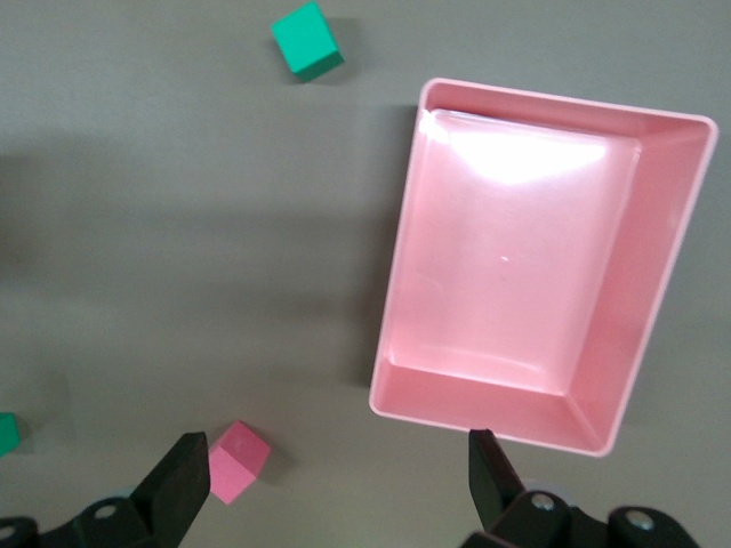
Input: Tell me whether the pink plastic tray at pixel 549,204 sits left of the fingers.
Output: nope
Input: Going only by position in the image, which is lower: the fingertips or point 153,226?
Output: the fingertips
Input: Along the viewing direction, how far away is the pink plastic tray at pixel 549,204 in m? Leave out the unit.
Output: 0.471
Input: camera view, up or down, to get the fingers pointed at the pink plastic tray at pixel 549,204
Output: up
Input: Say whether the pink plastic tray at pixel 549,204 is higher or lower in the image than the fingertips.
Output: higher
